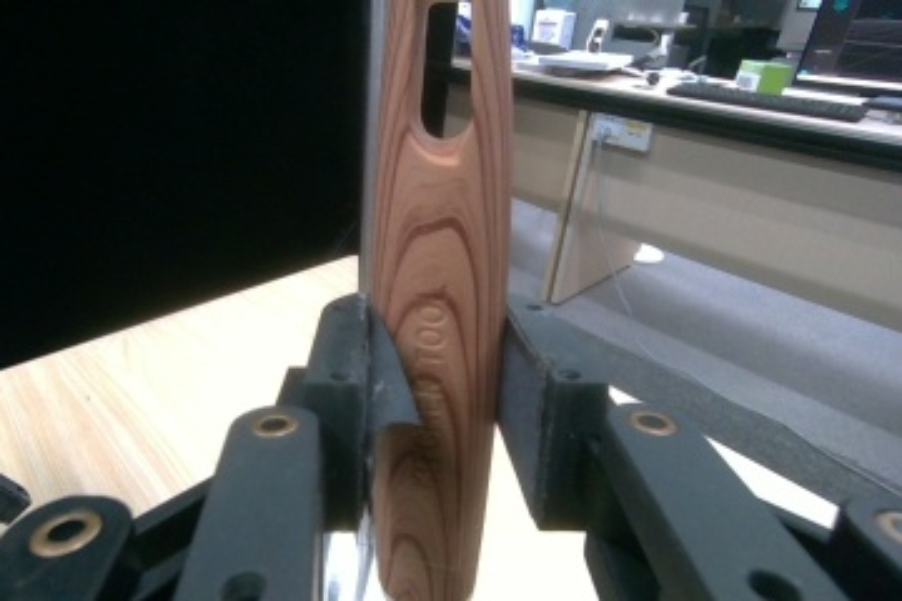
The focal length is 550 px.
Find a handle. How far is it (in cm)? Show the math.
Location: (447, 251)
Edge pixels: (375, 298), (505, 301)
Apparent size = √((505 - 375)² + (301 - 298)²) = 130 px
True size ≈ 2.2 cm
Depth = focal length × true size / apparent size = 550 × 2.2 / 130 = 9.3 cm
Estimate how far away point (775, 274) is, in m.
1.445
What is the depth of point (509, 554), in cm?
37.3
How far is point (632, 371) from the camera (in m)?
1.701
